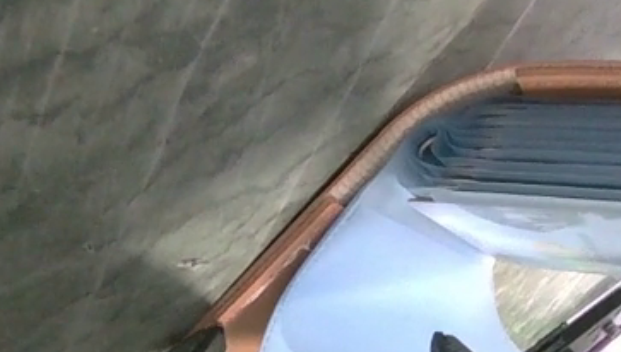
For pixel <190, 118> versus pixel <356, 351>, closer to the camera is pixel <190, 118>.
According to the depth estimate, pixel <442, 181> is 14.6 cm from the camera.
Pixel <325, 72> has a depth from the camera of 12.0 cm.
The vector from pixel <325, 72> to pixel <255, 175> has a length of 2.1 cm.
